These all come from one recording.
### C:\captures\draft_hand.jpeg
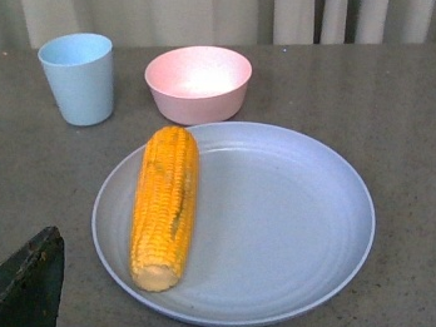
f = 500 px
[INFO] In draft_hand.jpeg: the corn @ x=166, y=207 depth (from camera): 0.377 m
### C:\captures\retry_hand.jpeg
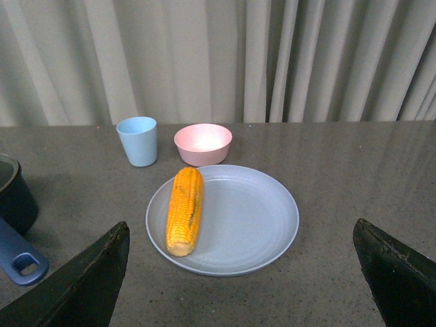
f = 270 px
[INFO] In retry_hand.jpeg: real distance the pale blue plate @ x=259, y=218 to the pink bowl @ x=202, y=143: 0.247 m
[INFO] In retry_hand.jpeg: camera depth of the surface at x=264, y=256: 0.354 m
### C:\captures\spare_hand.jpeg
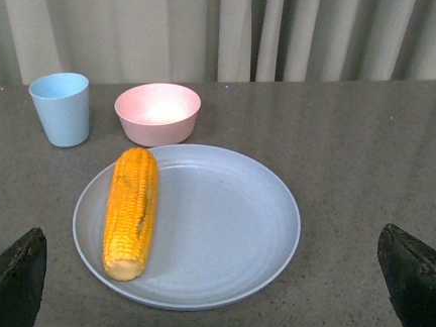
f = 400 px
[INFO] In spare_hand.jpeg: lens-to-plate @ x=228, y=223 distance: 0.423 m
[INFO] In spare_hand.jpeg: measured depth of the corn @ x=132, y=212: 0.369 m
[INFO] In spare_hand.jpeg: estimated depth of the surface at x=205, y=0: 0.650 m
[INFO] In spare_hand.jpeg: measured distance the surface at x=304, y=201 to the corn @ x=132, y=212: 0.201 m
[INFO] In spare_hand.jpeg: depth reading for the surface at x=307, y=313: 0.351 m
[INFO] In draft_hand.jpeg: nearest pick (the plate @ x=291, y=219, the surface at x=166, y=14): The plate @ x=291, y=219
